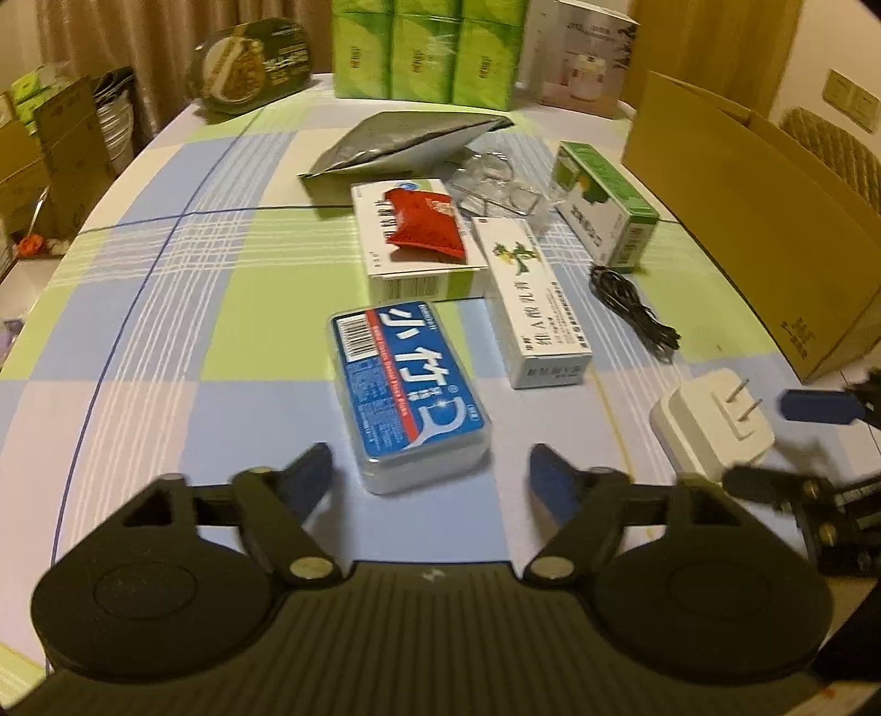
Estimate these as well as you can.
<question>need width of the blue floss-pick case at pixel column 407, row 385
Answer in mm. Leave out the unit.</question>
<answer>52</answer>
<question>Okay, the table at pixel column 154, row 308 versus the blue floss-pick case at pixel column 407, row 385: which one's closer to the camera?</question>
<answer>blue floss-pick case</answer>
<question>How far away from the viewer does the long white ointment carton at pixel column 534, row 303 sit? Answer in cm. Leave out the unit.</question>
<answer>21.5</answer>
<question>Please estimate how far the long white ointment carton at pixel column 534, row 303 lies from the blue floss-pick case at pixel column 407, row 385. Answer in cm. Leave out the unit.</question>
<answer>9.0</answer>
